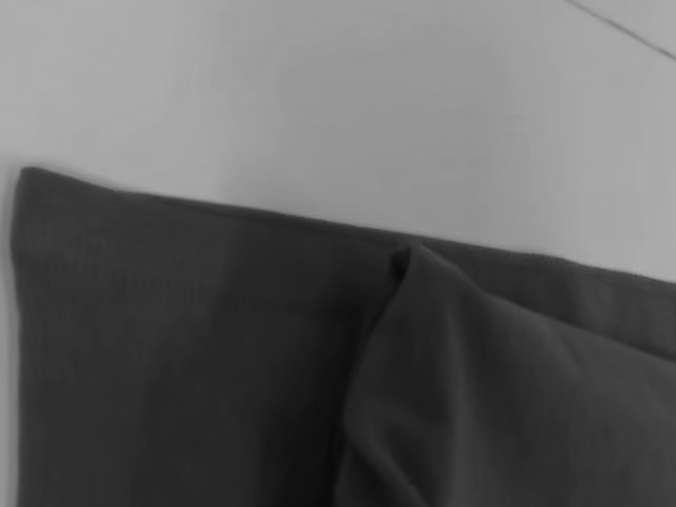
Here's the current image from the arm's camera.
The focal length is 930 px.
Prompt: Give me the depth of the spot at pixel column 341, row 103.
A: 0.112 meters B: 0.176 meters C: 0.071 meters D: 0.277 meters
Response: D: 0.277 meters

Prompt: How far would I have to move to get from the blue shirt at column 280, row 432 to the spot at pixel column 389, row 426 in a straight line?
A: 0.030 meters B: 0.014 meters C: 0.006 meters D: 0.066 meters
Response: A: 0.030 meters

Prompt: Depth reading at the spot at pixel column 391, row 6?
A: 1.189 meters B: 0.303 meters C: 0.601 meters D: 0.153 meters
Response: B: 0.303 meters

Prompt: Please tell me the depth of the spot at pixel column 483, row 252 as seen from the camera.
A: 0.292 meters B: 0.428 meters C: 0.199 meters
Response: A: 0.292 meters

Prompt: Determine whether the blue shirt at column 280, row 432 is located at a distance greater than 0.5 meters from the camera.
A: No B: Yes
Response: A: No

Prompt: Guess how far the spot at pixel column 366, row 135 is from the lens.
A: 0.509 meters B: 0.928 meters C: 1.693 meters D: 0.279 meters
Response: D: 0.279 meters

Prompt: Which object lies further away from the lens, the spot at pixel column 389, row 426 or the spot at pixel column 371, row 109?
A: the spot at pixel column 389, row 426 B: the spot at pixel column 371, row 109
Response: B: the spot at pixel column 371, row 109

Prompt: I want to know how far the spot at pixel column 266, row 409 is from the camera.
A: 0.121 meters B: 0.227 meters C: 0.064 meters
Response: B: 0.227 meters

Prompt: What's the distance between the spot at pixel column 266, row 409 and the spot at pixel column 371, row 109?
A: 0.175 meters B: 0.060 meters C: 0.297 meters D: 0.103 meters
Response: D: 0.103 meters

